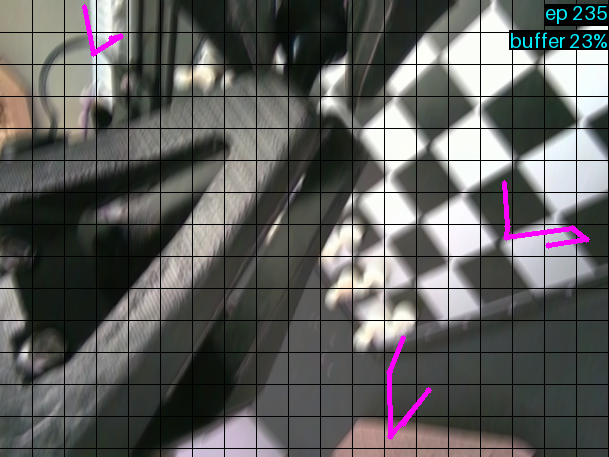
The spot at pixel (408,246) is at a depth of 26cm.
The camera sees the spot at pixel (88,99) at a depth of 50cm.
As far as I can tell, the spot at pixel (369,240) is 28cm from the camera.
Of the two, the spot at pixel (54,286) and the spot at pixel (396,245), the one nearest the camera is the spot at pixel (54,286).
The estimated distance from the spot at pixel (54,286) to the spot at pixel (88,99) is 50cm.
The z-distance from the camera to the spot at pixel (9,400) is 7cm.
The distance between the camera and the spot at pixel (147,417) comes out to 8cm.
